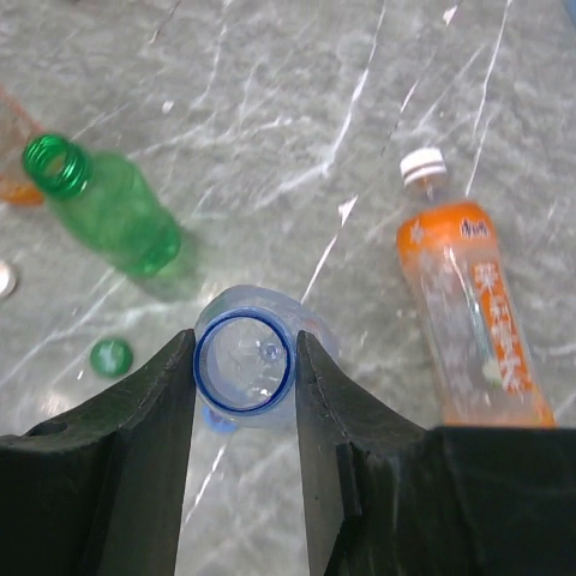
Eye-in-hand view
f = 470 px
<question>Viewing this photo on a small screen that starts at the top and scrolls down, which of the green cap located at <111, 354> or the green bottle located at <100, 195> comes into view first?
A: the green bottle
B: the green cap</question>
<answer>A</answer>
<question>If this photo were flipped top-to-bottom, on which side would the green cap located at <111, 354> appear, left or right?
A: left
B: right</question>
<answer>A</answer>
